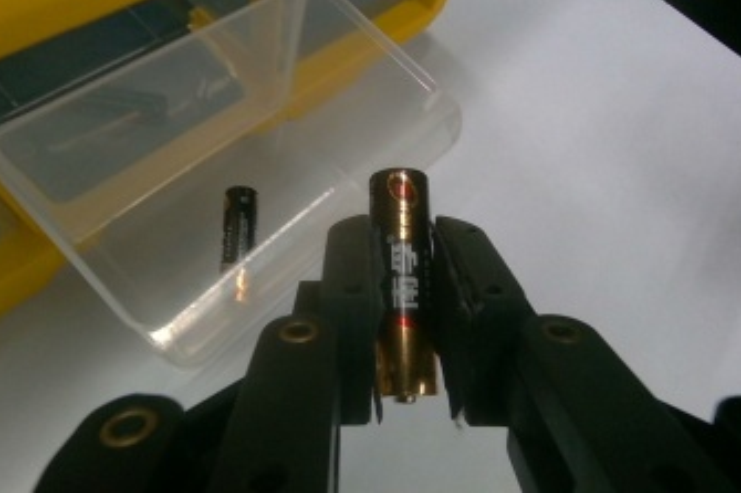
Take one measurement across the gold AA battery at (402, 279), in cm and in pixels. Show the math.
Actual size ≈ 4.7 cm
Opposite edges: (398, 168), (407, 400)
Apparent size = sqrt((407 - 398)^2 + (400 - 168)^2) = 232 px
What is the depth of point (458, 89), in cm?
30.3
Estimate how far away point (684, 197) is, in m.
0.310
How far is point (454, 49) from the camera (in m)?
0.317
